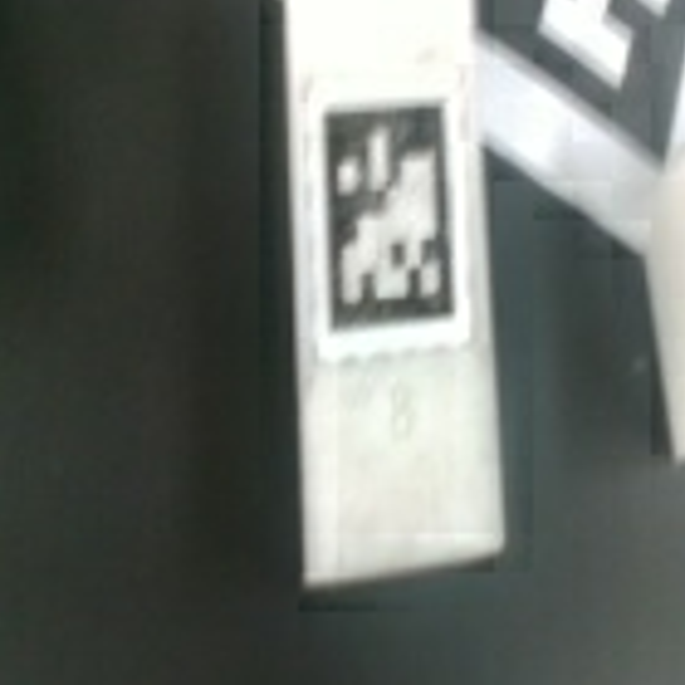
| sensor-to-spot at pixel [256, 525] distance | 14 centimeters |
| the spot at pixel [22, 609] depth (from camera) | 14 centimeters |
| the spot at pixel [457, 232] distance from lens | 12 centimeters |
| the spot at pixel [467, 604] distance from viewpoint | 14 centimeters |
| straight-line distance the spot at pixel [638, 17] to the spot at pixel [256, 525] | 10 centimeters |
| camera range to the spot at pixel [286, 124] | 15 centimeters |
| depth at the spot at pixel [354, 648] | 14 centimeters |
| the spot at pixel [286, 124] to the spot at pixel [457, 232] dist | 4 centimeters |
